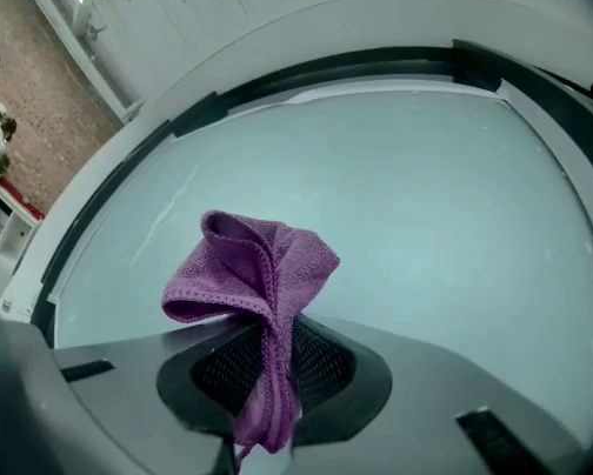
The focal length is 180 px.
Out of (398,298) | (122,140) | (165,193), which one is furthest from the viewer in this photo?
(122,140)

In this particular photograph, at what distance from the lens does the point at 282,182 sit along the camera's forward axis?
280 mm

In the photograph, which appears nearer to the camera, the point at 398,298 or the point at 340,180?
the point at 398,298

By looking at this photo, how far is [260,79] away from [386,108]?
42.25 inches

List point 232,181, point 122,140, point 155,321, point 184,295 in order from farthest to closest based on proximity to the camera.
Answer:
point 122,140 → point 232,181 → point 155,321 → point 184,295

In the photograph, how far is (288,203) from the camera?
0.250 m

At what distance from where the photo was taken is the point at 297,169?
288mm

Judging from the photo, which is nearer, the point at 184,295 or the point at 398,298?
the point at 184,295

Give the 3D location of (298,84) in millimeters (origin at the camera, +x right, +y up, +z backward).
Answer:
(29, 909, -850)

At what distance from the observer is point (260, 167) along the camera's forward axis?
331 mm

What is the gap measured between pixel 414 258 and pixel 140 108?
315.3 cm

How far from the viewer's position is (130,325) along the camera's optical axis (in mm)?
215

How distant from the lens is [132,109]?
1.465 metres

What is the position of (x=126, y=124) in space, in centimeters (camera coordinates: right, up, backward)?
(-236.7, 158.9, -156.6)

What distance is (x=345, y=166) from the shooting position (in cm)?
25.7

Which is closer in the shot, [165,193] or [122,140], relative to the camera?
[165,193]

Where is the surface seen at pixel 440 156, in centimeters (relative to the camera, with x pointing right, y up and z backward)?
(21.5, 11.4, -21.1)

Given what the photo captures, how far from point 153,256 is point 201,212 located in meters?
0.137

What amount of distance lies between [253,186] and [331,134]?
0.186m

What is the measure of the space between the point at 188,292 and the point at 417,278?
7.13 inches

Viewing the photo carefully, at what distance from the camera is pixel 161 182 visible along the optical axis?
520mm

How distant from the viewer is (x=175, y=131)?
921 mm

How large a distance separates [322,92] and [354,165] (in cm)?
39.7
